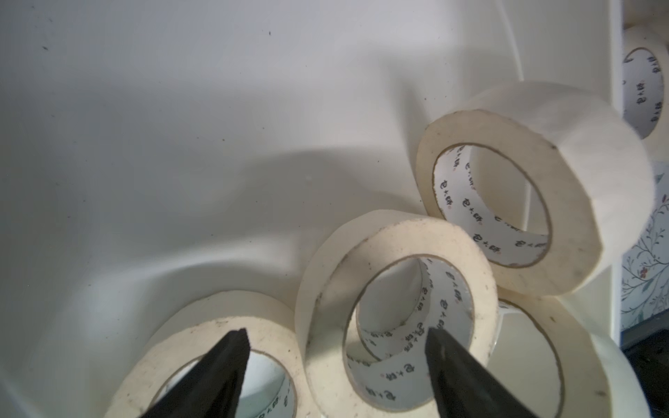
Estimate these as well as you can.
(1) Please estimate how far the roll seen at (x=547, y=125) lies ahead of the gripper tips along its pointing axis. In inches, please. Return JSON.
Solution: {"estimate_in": 1.6}
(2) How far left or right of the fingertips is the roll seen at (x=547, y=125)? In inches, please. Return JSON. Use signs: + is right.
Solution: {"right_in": 3.5}
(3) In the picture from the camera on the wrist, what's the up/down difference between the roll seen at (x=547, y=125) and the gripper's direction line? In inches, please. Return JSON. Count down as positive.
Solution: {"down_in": -2.9}
